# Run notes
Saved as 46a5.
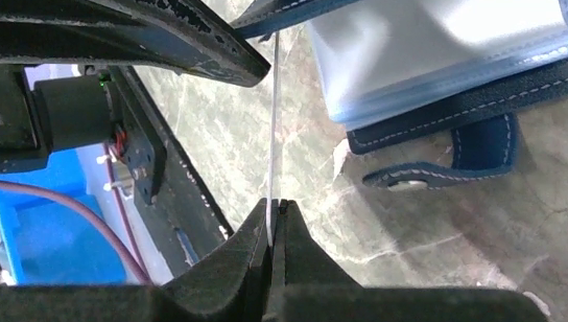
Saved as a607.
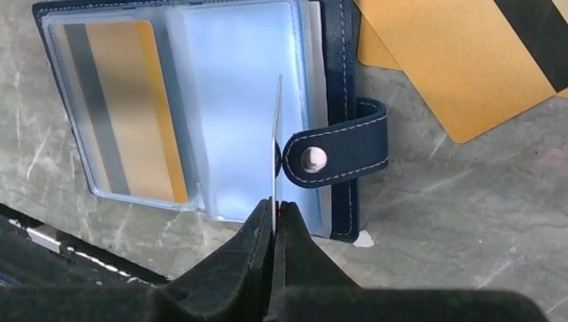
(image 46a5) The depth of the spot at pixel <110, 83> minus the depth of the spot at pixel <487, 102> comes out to 10.9 inches.
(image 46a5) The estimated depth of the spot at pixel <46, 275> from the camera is 20.8 inches.
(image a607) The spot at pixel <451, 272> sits 7.3 inches from the camera.
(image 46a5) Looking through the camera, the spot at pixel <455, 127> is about 5.3 inches away.
